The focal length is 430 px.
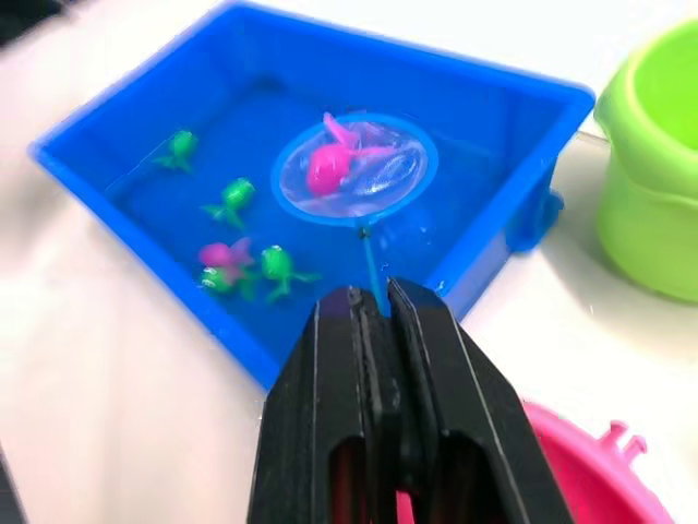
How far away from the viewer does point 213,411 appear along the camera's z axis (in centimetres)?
23.9

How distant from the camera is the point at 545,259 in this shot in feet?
0.779

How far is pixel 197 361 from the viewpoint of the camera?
0.257 meters

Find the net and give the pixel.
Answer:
[354,173]

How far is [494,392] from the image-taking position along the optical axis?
0.061 metres

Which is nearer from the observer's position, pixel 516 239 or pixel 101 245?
pixel 516 239

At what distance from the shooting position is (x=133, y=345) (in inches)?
10.96

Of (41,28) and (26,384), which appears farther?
(41,28)

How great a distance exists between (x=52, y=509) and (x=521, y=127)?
332mm

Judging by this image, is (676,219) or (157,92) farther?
(157,92)

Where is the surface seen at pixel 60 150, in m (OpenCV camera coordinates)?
(-0.197, -0.073, 0.290)

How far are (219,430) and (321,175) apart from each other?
0.485 ft

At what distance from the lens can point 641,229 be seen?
19.7cm

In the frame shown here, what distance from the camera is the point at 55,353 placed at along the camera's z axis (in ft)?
0.964

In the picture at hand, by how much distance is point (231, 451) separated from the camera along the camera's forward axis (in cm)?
22.5

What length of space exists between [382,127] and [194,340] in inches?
6.74

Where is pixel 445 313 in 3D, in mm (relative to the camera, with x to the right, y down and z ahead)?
(16, 10, 73)

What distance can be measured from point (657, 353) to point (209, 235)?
10.49 inches
